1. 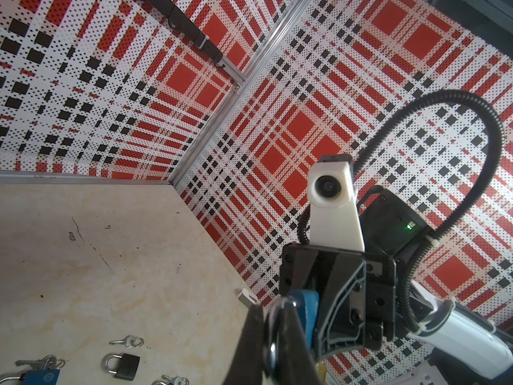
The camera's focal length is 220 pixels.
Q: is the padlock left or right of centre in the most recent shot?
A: Left
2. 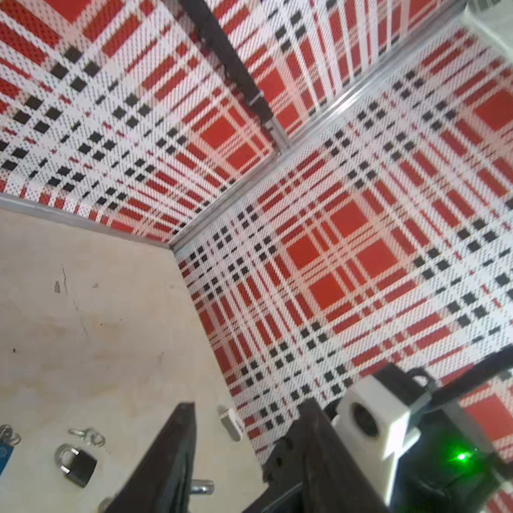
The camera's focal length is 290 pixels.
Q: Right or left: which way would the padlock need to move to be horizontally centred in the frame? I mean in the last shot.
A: Right
